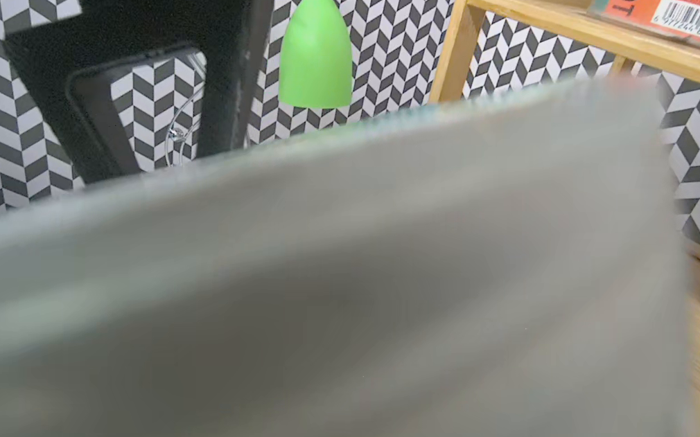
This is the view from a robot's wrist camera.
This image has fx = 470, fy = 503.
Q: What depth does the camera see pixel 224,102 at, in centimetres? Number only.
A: 10.8
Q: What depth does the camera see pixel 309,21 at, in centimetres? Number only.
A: 46.2
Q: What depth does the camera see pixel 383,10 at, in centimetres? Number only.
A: 69.6
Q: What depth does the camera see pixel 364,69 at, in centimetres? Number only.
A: 73.3
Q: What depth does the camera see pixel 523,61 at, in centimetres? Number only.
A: 65.2
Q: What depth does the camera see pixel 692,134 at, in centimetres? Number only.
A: 50.4
